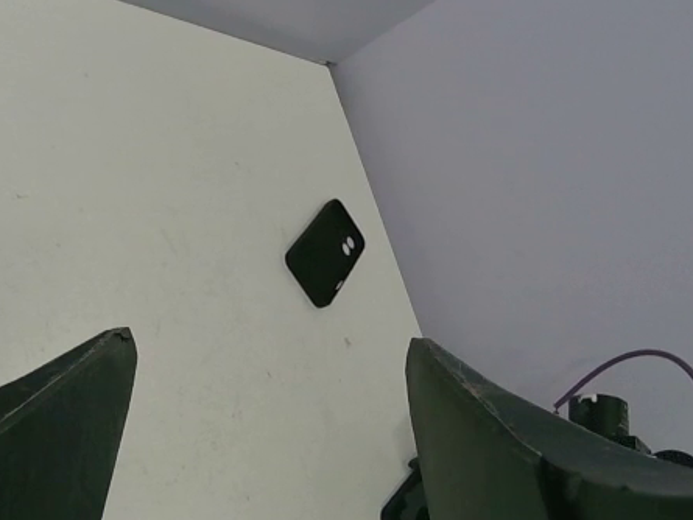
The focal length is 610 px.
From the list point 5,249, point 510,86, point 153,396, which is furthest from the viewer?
point 510,86

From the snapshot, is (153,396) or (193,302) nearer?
(153,396)

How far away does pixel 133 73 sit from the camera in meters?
0.55

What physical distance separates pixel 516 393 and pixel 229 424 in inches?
18.34

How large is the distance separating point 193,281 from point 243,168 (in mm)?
162

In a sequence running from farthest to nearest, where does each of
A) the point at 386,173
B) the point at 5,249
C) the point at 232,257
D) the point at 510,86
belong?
1. the point at 386,173
2. the point at 510,86
3. the point at 232,257
4. the point at 5,249

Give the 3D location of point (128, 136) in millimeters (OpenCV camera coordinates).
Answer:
(-191, -108, 523)

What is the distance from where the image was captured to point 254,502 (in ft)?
1.64

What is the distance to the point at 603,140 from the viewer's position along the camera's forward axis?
763 mm

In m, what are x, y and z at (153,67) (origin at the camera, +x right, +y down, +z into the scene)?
(-0.186, -0.186, 0.580)

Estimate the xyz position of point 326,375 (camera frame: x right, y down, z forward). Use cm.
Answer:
(-2.2, 12.1, 64.0)

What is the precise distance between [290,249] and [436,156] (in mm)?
308

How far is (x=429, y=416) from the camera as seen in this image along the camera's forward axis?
128 millimetres

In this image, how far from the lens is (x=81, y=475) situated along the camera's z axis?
0.364 ft

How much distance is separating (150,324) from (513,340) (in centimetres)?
52.4

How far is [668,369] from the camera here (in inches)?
29.46

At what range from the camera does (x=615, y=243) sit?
765mm

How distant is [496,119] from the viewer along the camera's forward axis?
82.3cm

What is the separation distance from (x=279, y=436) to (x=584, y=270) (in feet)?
1.47

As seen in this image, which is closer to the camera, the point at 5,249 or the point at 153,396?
the point at 5,249

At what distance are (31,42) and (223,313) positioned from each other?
0.27m

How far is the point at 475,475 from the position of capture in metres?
0.10

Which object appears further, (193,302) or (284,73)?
(284,73)
